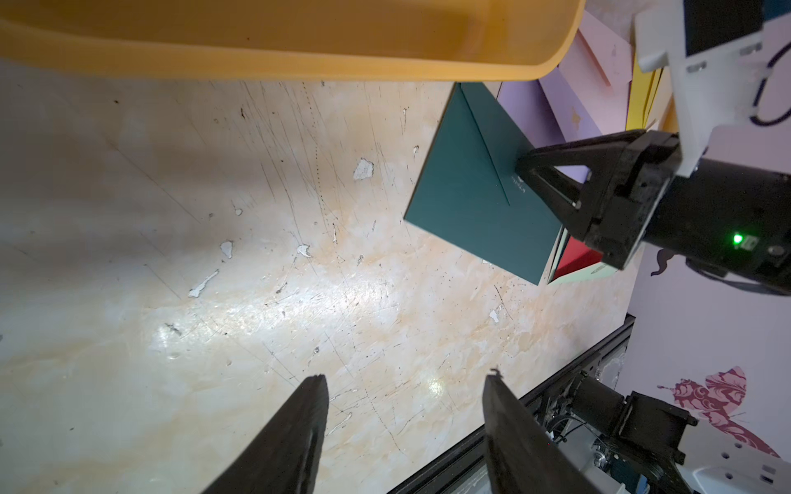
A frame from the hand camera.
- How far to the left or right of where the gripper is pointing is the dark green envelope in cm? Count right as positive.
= 6.3
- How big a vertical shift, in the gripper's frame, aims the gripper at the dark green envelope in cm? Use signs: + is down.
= -0.8
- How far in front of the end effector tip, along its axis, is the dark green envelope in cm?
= 15.3
